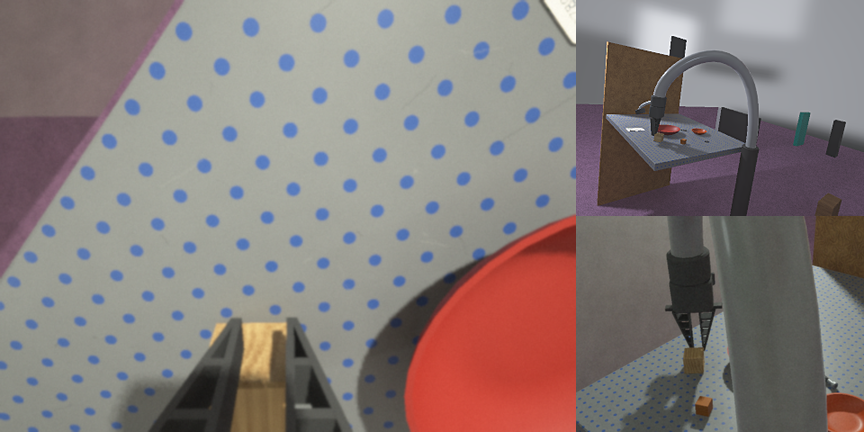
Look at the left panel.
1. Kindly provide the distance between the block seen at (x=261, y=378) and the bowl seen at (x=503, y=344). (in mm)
Looks like 117 mm.
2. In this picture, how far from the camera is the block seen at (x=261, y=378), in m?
Maybe 0.108 m.
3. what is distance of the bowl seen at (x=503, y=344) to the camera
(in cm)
Maybe 13.9 cm.
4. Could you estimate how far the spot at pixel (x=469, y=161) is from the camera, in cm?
Somewhere near 11.5 cm.
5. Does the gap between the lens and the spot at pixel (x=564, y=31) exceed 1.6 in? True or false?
true
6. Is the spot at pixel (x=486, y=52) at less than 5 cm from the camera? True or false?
false
